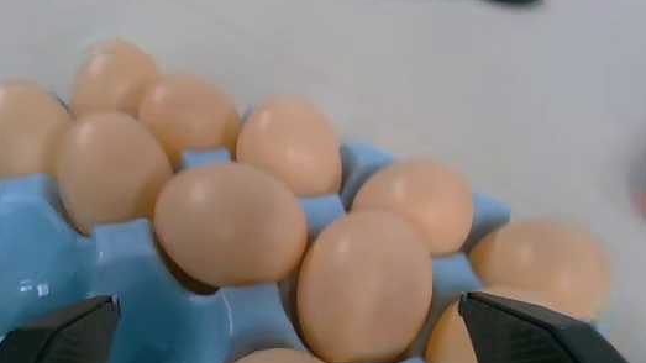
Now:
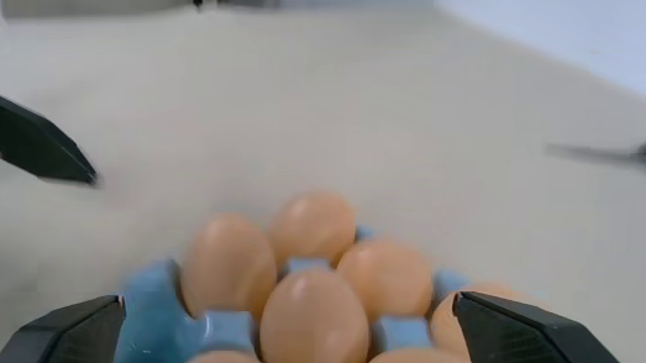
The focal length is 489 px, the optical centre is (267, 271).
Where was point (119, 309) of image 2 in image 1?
on the gripper
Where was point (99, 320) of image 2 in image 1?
on the gripper
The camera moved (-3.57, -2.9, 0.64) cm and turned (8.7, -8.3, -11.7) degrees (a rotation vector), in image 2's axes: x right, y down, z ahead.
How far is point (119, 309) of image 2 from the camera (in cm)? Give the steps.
Match in image 1: it moves with the camera, so can't triangulate
Estimated depth ≈ 10.2 cm
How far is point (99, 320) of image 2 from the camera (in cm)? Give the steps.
Match in image 1: it moves with the camera, so can't triangulate
Estimated depth ≈ 8.8 cm
